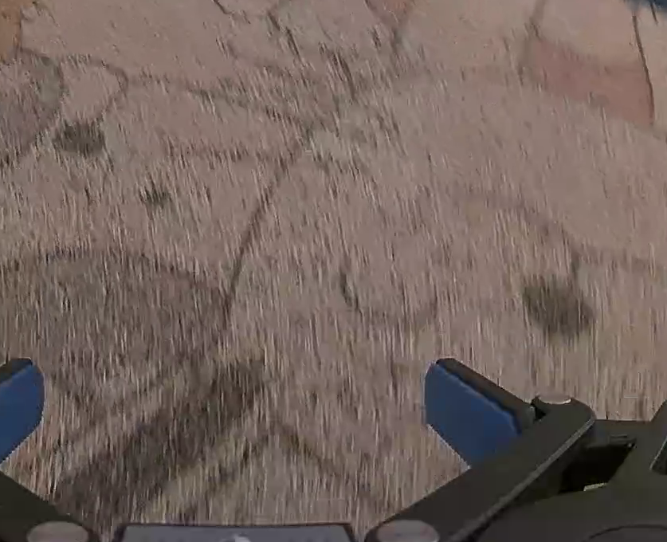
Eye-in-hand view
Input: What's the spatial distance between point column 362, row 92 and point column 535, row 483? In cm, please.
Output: 22.9 cm.
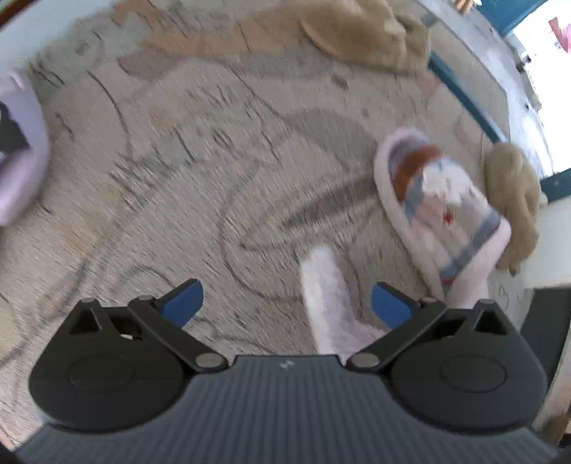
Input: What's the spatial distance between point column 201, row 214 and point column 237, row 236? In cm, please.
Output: 3.6 cm.
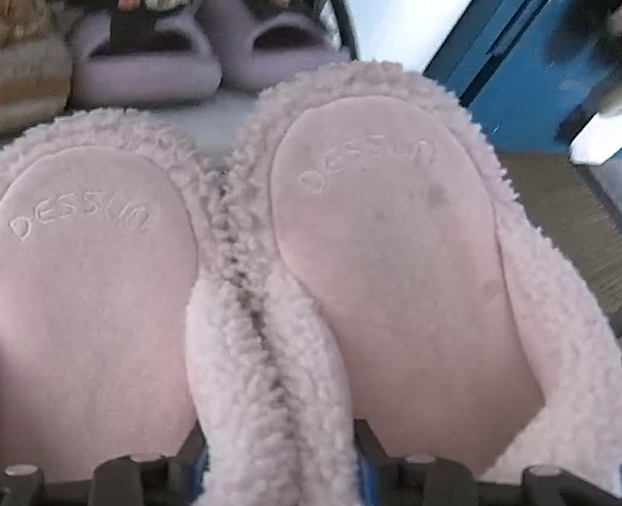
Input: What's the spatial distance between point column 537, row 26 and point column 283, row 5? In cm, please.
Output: 42.4 cm.
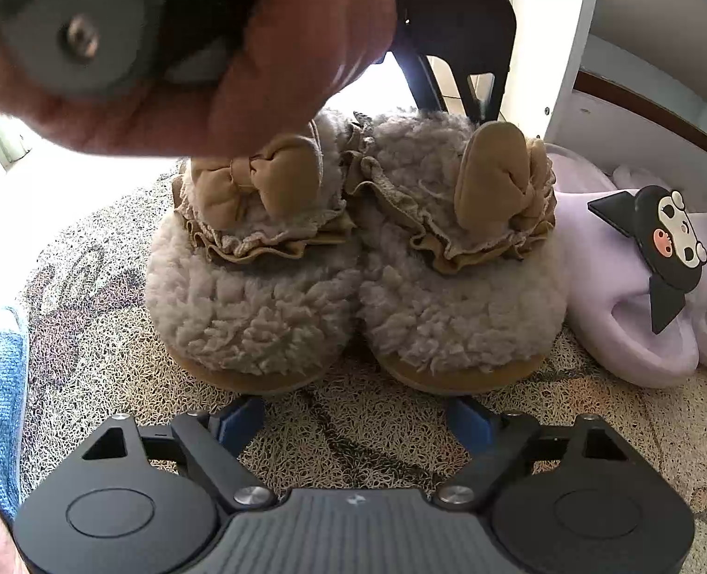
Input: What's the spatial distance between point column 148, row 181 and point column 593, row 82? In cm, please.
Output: 44.7 cm.
